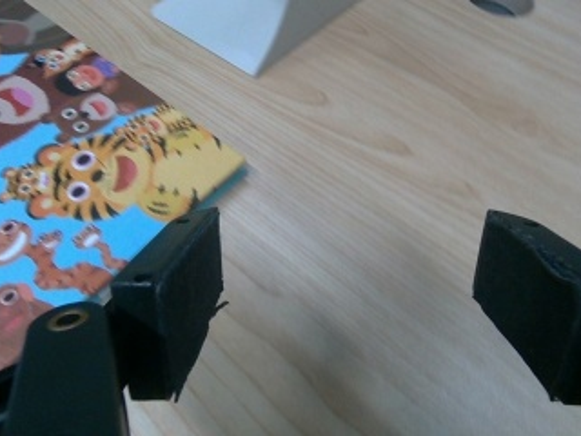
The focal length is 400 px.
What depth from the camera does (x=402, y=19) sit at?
241 millimetres

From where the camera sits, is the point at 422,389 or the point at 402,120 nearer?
the point at 422,389

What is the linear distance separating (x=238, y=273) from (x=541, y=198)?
142 mm

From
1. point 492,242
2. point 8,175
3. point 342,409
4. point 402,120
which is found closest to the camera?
point 492,242

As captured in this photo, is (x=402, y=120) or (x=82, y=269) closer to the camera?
(x=82, y=269)

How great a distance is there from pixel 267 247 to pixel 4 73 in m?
0.15

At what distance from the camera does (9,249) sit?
14.4 cm

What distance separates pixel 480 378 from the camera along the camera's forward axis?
136mm

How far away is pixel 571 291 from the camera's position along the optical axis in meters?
0.07

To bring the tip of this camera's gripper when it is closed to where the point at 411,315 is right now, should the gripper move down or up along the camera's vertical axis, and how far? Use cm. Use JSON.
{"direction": "down", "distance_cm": 3.0}

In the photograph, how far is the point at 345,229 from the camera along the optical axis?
16.4 cm

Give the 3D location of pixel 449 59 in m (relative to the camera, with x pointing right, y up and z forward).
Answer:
(0.092, 0.092, 0.224)

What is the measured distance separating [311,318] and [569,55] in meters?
0.23

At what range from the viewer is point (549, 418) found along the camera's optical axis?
130 millimetres

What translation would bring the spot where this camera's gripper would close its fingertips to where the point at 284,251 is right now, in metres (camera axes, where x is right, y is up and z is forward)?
(-0.017, -0.007, 0.046)

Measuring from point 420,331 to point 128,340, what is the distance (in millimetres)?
108

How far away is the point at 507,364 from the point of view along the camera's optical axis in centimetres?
13.9

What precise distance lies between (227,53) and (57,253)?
133mm

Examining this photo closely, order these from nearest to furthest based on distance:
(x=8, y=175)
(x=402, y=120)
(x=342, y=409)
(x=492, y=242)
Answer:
(x=492, y=242), (x=342, y=409), (x=8, y=175), (x=402, y=120)

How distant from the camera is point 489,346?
142 millimetres

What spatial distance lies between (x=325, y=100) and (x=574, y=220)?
0.13 metres

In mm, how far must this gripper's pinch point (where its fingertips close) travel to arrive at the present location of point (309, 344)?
49

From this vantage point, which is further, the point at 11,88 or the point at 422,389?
the point at 11,88

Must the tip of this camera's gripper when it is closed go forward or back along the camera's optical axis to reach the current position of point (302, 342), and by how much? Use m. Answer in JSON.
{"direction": "forward", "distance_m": 0.029}

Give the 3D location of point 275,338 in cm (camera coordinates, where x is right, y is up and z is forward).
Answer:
(-0.5, -4.3, 14.1)

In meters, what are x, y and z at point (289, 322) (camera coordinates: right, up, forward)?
(0.000, -0.038, 0.144)

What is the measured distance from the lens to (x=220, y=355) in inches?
5.41
